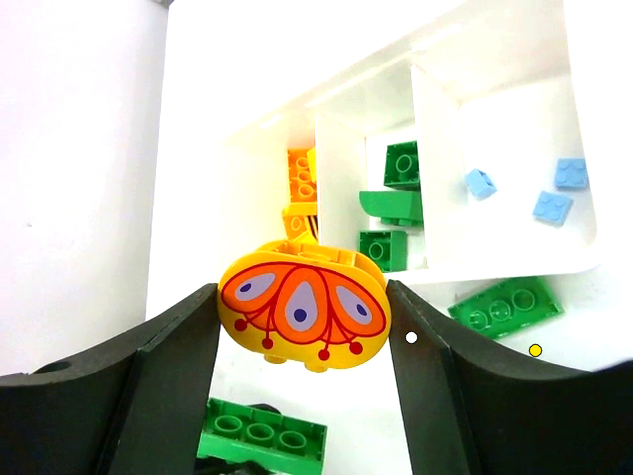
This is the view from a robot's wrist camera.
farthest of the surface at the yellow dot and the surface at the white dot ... the surface at the yellow dot
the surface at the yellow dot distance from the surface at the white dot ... 17.5 cm
